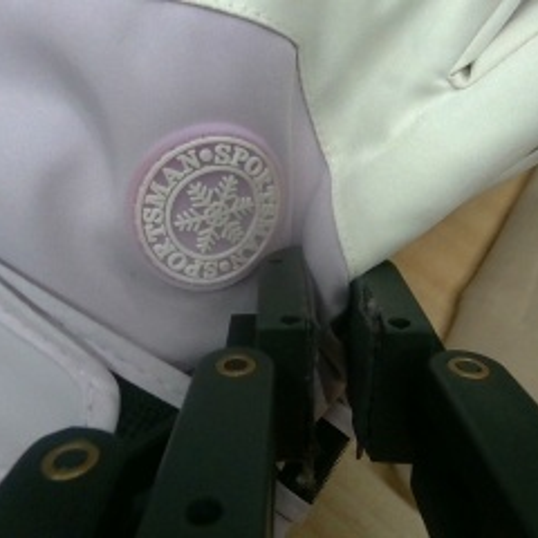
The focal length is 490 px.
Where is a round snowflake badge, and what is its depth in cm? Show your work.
Position in the image: (207, 196)
Endpoints: (207, 137), (207, 288)
Size in the image = 288 - 137 = 151 px
Real size ≈ 2.8 cm
Depth = focal length × real size / size in the image = 490 × 2.8 / 151 = 9.1 cm
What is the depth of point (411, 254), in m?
0.160
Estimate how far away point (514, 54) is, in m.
0.089
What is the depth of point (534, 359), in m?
0.147
